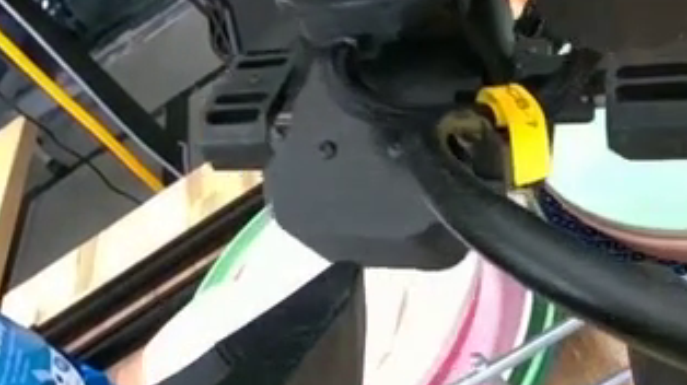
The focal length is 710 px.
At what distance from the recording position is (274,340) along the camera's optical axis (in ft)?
0.26

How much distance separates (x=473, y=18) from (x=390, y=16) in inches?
0.95

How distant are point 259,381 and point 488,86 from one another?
0.432 ft

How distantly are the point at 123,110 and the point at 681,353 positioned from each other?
6.332 feet

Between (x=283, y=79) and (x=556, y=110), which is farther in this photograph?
(x=283, y=79)

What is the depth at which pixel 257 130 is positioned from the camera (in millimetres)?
256

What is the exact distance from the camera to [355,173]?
0.19m

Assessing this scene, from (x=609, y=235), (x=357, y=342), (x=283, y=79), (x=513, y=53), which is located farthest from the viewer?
(x=609, y=235)

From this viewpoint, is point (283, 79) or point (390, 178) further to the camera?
point (283, 79)

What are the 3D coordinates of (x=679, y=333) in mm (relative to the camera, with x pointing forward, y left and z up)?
(72, -36, -15)

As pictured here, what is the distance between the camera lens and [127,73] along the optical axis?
9.553 ft

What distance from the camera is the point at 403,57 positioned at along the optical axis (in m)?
0.19

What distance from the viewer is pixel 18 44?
2.442 ft

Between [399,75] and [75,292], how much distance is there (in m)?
0.55

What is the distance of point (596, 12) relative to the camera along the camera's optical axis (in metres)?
0.13

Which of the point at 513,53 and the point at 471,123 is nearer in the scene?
the point at 471,123

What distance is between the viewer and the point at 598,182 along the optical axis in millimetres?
363

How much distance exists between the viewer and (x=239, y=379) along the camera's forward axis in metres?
0.07

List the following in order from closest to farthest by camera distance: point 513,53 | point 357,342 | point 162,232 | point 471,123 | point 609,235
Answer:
point 357,342 → point 471,123 → point 513,53 → point 609,235 → point 162,232

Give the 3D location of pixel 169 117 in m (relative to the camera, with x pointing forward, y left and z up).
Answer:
(2.432, 0.574, 0.255)

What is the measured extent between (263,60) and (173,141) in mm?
2026

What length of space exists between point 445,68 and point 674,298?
0.12 metres

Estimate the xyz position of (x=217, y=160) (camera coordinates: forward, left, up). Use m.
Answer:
(0.271, 0.046, 0.012)
